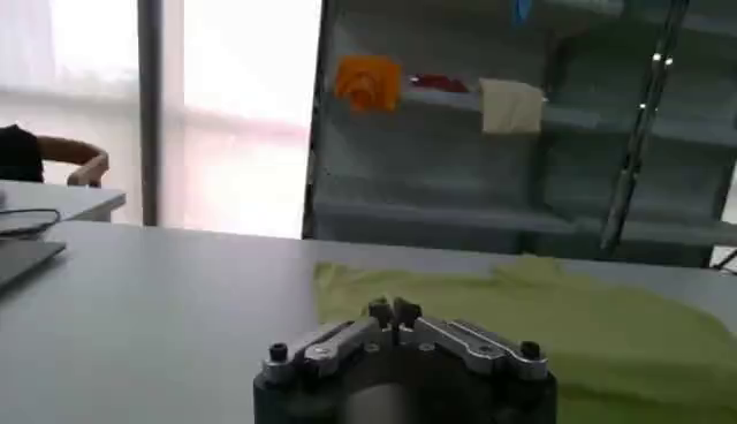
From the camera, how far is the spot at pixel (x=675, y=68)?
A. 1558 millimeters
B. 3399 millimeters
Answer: A. 1558 millimeters
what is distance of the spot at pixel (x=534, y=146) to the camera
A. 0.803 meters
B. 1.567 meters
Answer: B. 1.567 meters
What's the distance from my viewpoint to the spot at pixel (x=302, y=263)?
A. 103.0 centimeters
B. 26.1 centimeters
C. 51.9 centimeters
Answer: C. 51.9 centimeters
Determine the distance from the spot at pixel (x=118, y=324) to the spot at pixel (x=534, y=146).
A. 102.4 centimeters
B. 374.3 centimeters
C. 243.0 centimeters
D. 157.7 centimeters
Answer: D. 157.7 centimeters
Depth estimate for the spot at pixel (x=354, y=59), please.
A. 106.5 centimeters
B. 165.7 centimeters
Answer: A. 106.5 centimeters
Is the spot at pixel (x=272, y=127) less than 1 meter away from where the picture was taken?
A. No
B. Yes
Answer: A. No
